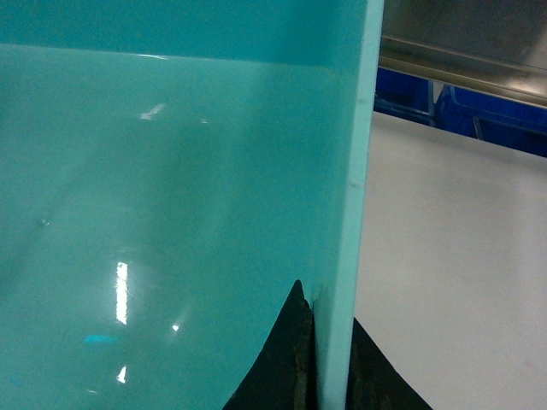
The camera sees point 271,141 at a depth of 179 mm.
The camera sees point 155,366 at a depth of 157 mm.
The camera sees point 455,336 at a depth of 295 mm.
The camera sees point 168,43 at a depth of 188 mm.
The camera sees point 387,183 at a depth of 391 mm.
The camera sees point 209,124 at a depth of 185 mm.
